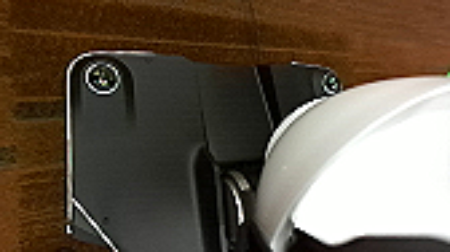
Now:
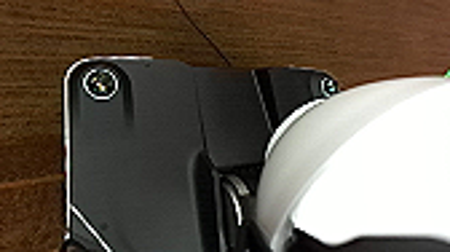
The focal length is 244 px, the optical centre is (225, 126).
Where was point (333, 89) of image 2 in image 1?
[335, 87]
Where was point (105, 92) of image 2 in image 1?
[107, 87]
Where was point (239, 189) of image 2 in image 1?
[240, 183]
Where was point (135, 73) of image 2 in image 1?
[137, 69]
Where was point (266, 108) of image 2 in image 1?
[269, 108]
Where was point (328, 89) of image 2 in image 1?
[330, 87]
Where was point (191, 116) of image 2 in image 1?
[192, 112]
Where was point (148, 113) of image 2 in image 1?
[150, 109]
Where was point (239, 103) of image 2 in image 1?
[241, 99]
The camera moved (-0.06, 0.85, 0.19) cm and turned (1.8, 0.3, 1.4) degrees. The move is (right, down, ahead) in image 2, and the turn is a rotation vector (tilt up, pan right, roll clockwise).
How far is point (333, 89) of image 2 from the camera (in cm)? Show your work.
Same point in image 1: (335, 87)
Lens distortion: small
Without the rotation = (335, 87) rotated by (-1.8, -0.3, -1.4) degrees = (332, 92)
Shift in y = 92 - 89 = 3 px, too small to triangulate
Depth ~ 65.0 cm
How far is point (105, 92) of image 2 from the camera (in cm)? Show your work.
Same point in image 1: (107, 87)
Lens distortion: small
Without the rotation = (107, 87) rotated by (-1.8, -0.3, -1.4) degrees = (105, 98)
Shift in y = 98 - 92 = 6 px, too small to triangulate
Depth ~ 42.2 cm
